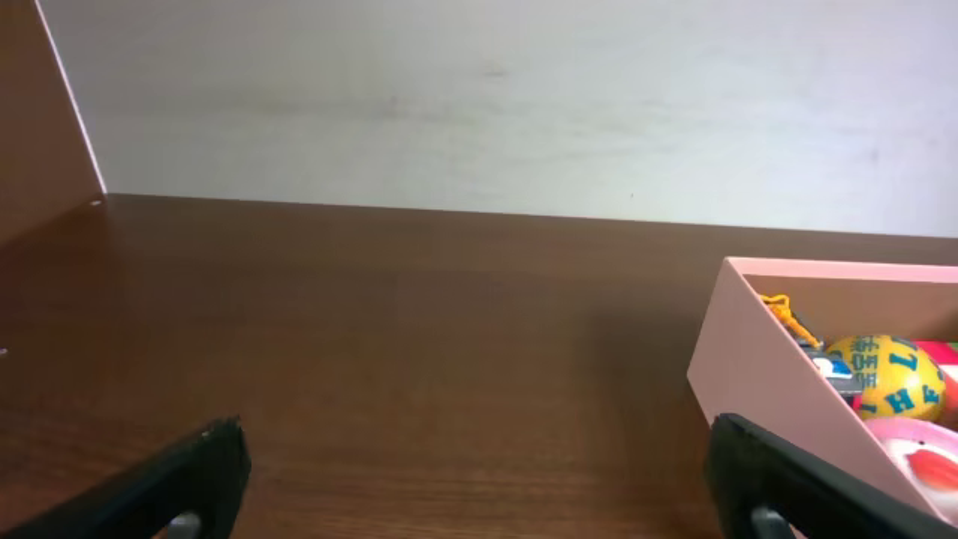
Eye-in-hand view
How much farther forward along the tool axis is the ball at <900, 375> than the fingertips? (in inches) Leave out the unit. 6.2
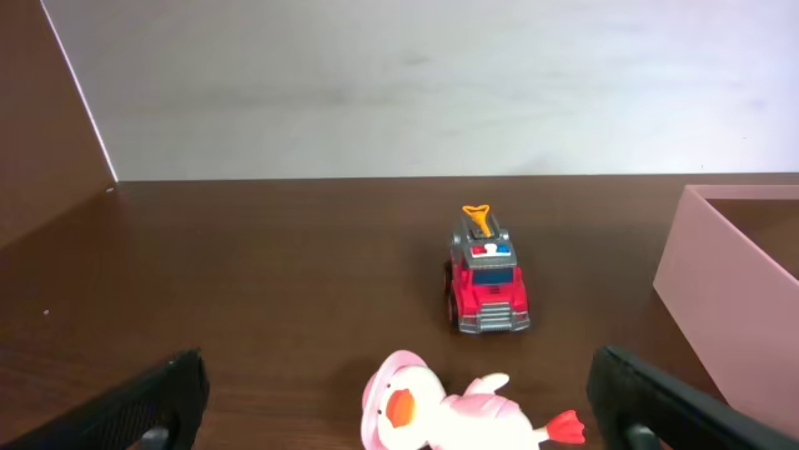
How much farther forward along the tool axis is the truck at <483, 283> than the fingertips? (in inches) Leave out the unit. 8.1
